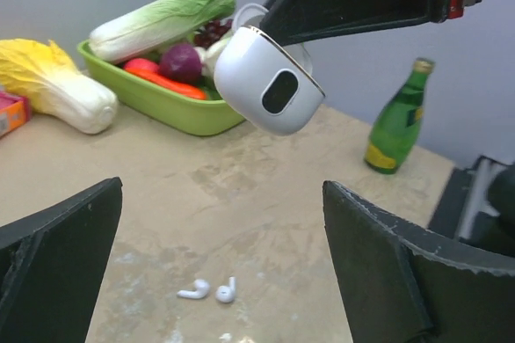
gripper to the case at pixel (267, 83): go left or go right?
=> right
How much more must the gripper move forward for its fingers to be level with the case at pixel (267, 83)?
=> 2.9 centimeters
